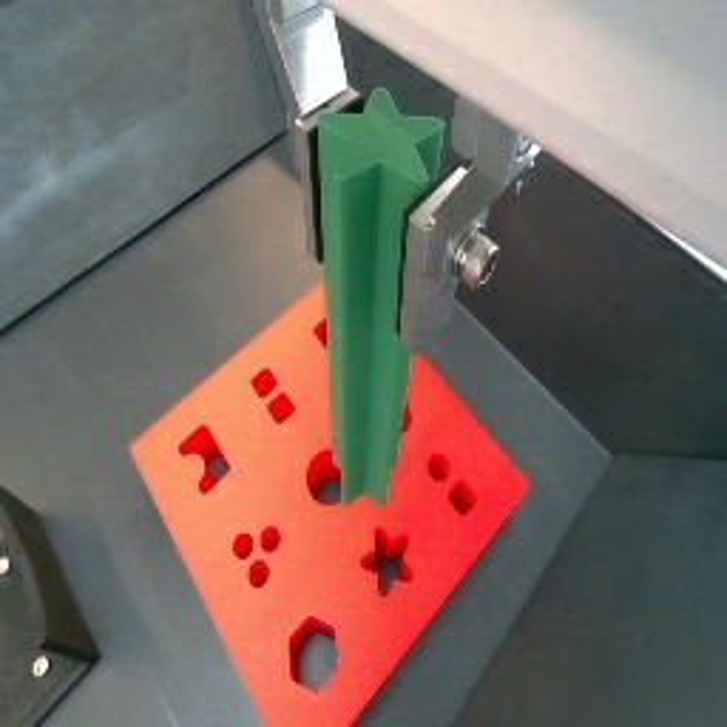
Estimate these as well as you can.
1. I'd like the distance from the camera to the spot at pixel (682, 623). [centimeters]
27.9 cm
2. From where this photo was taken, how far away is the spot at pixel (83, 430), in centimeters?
41.7 cm
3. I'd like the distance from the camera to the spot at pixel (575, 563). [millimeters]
354 mm
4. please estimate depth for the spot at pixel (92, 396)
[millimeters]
431 mm
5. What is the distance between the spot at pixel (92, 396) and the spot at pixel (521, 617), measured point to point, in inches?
16.4 in
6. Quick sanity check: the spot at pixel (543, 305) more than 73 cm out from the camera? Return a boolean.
false
